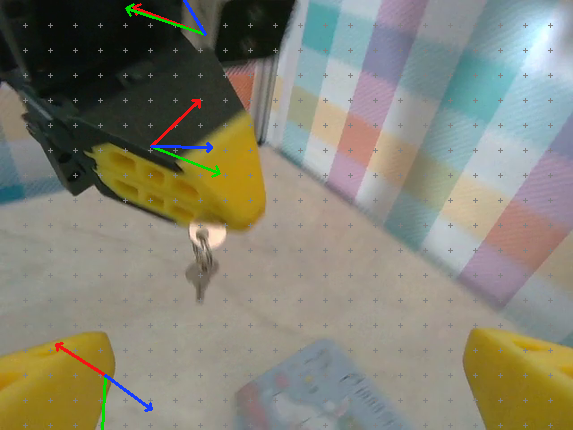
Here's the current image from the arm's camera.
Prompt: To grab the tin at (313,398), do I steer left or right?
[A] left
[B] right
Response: B

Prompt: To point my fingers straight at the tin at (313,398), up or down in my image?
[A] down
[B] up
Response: A

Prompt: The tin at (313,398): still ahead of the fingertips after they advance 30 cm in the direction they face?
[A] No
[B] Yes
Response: A

